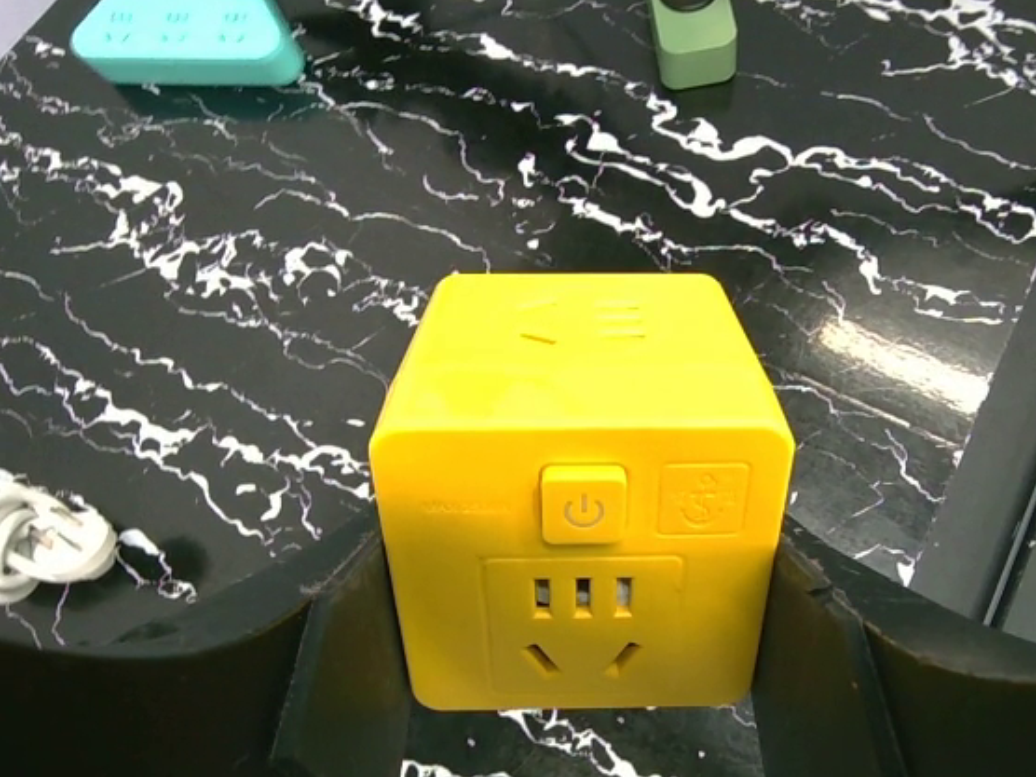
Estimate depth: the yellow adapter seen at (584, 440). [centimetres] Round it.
Roughly 10 centimetres from the viewpoint.
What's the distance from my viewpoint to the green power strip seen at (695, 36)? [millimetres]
Depth: 424 millimetres.
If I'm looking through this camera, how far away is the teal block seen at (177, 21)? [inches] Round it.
Close to 18 inches.
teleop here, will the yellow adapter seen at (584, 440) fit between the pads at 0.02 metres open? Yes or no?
No
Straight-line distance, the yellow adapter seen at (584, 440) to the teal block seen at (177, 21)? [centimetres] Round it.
Roughly 53 centimetres.
